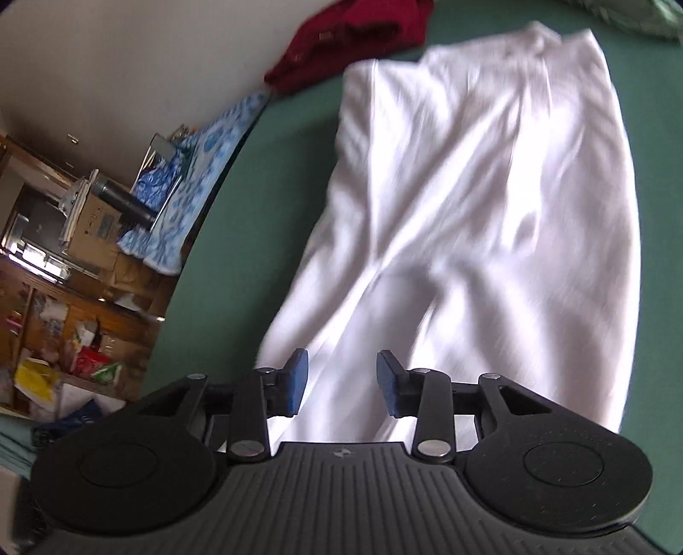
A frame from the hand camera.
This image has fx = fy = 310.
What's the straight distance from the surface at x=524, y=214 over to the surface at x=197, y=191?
It's about 23.2 in.
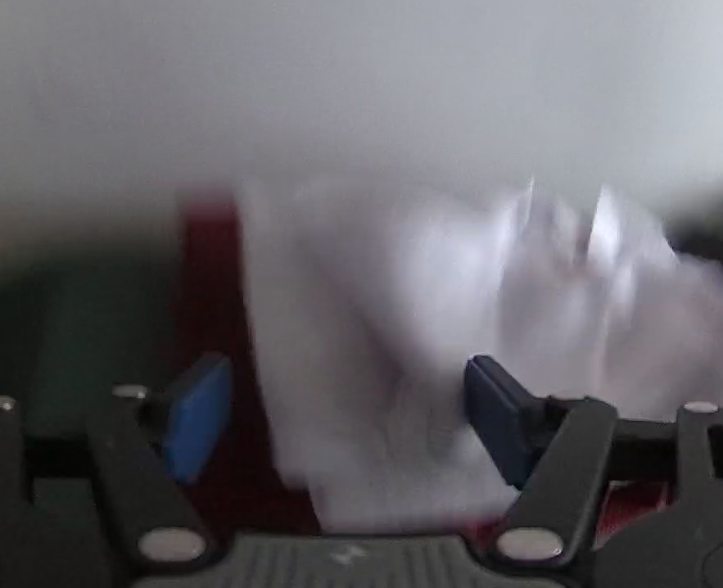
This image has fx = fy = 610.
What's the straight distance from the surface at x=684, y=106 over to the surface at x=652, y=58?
It's about 2.2 in.
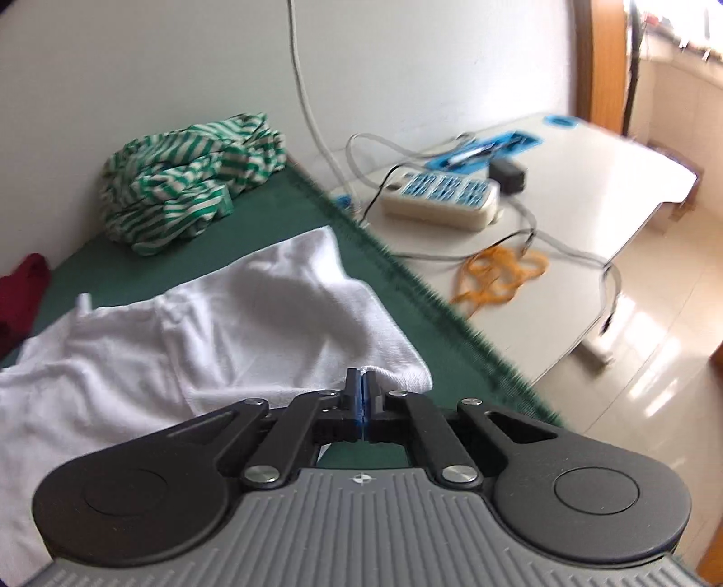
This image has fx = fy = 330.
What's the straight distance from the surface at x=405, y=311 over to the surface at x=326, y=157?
It's about 18.4 in.
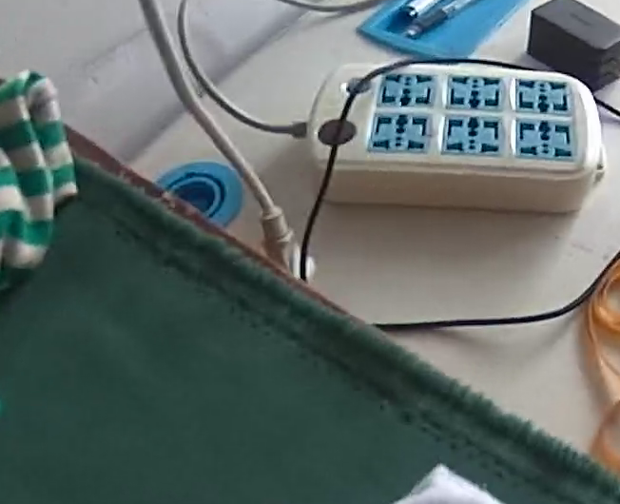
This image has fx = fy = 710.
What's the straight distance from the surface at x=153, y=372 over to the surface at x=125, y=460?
It's about 1.2 in.
